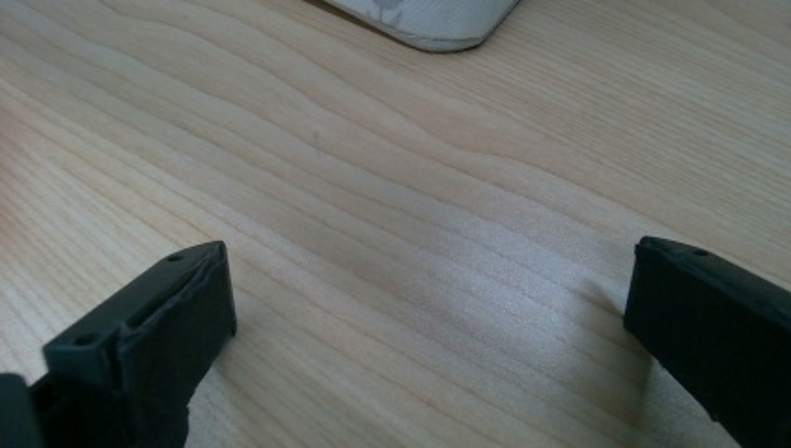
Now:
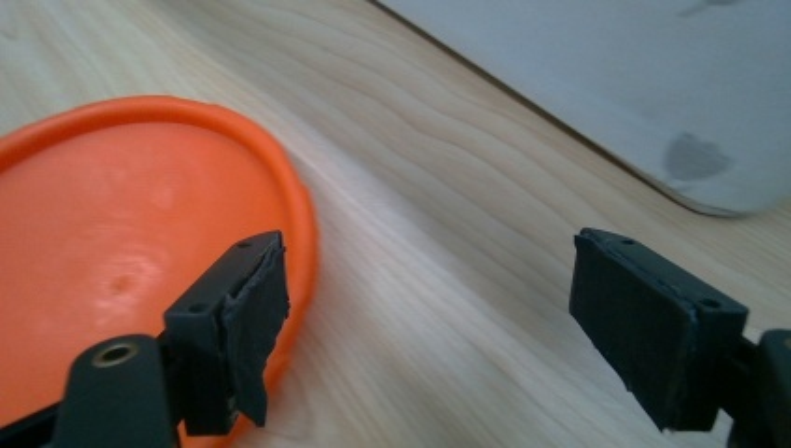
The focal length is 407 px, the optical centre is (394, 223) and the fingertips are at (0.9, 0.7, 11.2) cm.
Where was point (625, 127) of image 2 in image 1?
out of view
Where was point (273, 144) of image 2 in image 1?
out of view
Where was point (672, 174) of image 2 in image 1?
[378, 4]
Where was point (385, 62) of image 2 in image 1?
out of view
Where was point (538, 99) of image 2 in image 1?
out of view
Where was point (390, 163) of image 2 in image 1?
[82, 50]
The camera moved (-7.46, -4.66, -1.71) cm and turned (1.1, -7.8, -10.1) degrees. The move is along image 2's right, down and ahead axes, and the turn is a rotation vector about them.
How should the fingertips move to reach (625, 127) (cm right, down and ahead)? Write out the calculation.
Match in image 1: out of view, so can't triangulate
Depth by eye ≈ 14.7 cm
Right of the camera = (x - centre x) · depth / focal length = (625 - 394) · 14.7 / 407 = 8.3 cm
Down from the camera = (y - centre y) · depth / focal length = (127 - 223) · 14.7 / 407 = -3.5 cm
From the fingertips = (right, down, depth) - fingertips = (8.3, -3.5, 14.7) - (0.9, 0.7, 11.2) = (7.4, -4.2, 3.5) cm
Between the fingers? no
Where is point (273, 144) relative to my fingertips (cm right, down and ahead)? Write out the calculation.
Match in image 1: out of view, so can't triangulate
Depth by eye ≈ 15.9 cm
Right of the camera = (x - centre x) · depth / focal length = (273 - 394) · 15.9 / 407 = -4.7 cm
Down from the camera = (y - centre y) · depth / focal length = (144 - 223) · 15.9 / 407 = -3.1 cm
From the fingertips = (right, down, depth) - fingertips = (-4.7, -3.1, 15.9) - (0.9, 0.7, 11.2) = (-5.6, -3.8, 4.7) cm
Between the fingers? no
